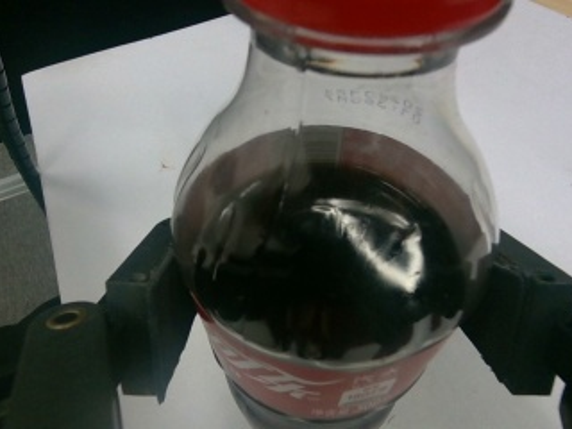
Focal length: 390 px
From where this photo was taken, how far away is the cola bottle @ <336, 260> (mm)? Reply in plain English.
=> About 61 mm from the camera.
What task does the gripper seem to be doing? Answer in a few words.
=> Grasping a bottle of cola
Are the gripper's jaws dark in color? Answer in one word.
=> Yes
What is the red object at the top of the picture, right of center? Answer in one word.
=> Cap
